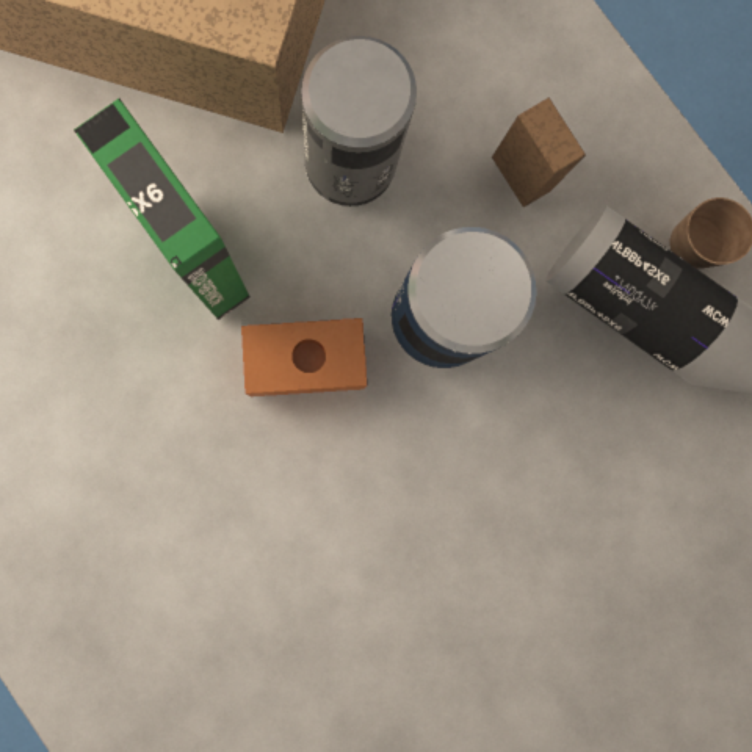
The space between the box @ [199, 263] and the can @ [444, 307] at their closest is 10.1cm.
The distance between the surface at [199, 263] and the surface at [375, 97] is 14.2cm.
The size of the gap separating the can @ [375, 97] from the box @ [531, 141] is 6.9cm.
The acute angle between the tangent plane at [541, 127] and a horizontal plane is 0 deg.
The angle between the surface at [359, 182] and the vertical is 0 deg.
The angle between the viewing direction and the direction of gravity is 6 deg.
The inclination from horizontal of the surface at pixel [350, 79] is 0 deg.
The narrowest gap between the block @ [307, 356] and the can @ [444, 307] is 2.3cm.
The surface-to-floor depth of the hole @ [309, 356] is 1.8cm.
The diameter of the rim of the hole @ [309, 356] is 2.3cm.
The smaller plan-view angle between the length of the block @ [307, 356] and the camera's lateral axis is 4 deg.
